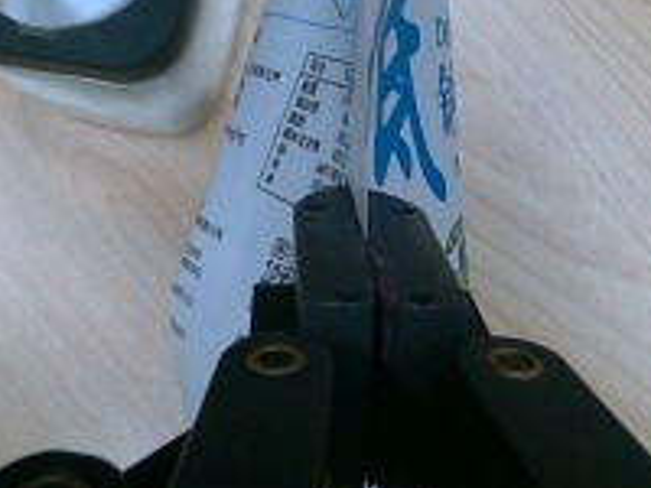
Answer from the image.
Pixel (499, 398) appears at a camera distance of 6.8 cm.
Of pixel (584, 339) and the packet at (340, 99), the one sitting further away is pixel (584, 339).
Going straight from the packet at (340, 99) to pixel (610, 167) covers 15.9 cm.
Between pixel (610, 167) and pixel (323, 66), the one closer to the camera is pixel (323, 66).
